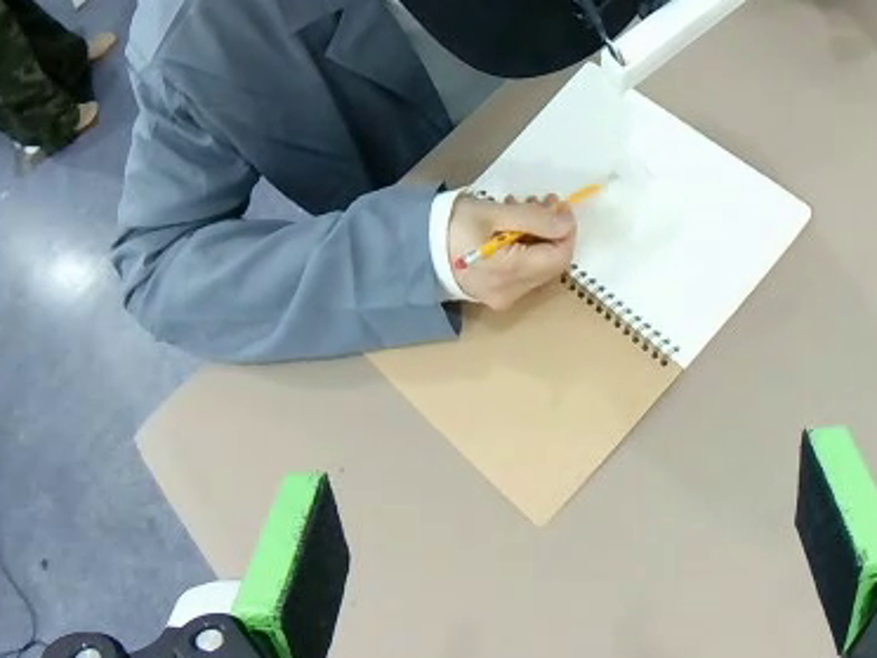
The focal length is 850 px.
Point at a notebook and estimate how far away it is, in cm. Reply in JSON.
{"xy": [538, 390], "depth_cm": 56.4}
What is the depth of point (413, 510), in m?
0.556
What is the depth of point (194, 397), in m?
0.632
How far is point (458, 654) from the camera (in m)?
0.510
